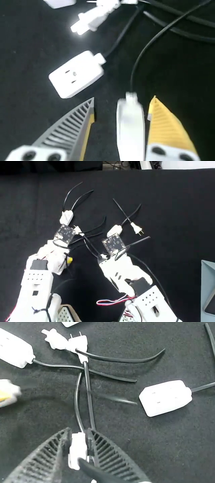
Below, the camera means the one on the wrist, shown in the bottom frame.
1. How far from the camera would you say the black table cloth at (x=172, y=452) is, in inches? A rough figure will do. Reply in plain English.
In this image, the depth of the black table cloth at (x=172, y=452) is roughly 7 inches.
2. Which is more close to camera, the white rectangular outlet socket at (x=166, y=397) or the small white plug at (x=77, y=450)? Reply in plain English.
The nearer to the camera, of the white rectangular outlet socket at (x=166, y=397) and the small white plug at (x=77, y=450), is the small white plug.
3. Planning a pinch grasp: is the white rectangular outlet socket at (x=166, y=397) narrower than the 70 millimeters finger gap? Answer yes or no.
yes
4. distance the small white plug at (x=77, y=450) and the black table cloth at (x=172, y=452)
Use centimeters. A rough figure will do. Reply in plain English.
The actual distance between the small white plug at (x=77, y=450) and the black table cloth at (x=172, y=452) is close to 12 centimeters.
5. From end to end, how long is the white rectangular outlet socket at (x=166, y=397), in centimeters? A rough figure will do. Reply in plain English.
End to end, the white rectangular outlet socket at (x=166, y=397) spans about 5 centimeters.
